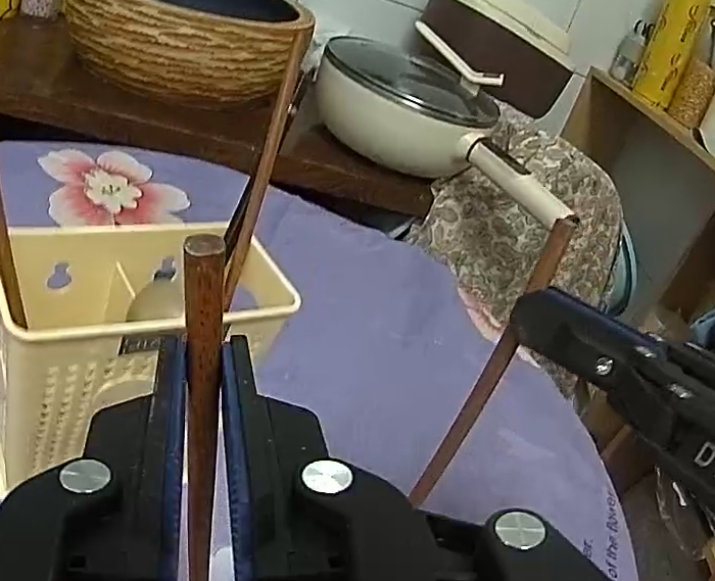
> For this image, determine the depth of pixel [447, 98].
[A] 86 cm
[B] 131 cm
[A]
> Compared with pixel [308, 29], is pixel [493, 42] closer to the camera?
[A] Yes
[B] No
[B]
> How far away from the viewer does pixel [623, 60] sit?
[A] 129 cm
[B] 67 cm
[A]
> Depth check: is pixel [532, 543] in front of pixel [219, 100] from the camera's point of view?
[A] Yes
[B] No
[A]
